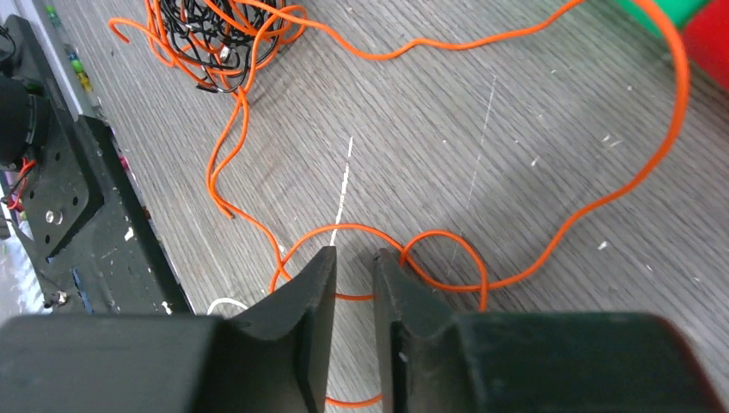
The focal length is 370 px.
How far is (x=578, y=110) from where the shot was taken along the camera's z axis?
12.4 cm

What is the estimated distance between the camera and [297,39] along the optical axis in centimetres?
17.9

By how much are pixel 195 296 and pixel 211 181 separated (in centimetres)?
6.2

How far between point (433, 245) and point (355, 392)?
0.229 feet

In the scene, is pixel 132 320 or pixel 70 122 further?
pixel 70 122

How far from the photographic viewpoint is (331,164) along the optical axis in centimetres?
16.6

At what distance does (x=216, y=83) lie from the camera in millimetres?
198

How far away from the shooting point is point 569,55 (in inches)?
4.96

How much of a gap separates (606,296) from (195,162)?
0.20 meters

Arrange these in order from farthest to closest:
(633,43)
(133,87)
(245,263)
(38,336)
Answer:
(133,87)
(245,263)
(633,43)
(38,336)

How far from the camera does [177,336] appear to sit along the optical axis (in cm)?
3.5

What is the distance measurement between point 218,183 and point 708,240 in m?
0.20

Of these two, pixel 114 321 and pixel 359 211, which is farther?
pixel 359 211

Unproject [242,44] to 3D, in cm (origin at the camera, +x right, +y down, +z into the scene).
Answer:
(-5.9, -8.4, 18.7)

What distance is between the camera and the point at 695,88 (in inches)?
4.35

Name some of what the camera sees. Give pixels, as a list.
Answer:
- thin orange cable [619,196]

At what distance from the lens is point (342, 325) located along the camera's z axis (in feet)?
0.52

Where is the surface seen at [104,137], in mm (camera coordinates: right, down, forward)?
(-174, -50, 251)
